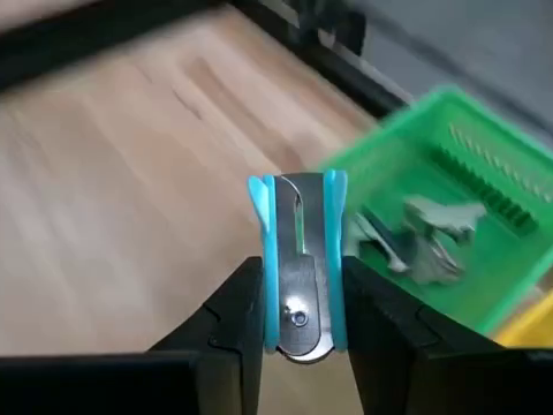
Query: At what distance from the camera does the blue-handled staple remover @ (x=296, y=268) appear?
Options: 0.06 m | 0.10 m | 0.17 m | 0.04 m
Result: 0.10 m
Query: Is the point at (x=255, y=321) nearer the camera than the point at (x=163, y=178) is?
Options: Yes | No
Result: Yes
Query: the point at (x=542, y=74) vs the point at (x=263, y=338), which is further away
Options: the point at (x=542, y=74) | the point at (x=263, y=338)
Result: the point at (x=542, y=74)
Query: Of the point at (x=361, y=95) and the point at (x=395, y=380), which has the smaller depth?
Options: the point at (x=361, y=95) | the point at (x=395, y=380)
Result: the point at (x=395, y=380)
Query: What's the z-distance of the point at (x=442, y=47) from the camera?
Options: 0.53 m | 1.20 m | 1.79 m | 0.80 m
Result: 1.79 m
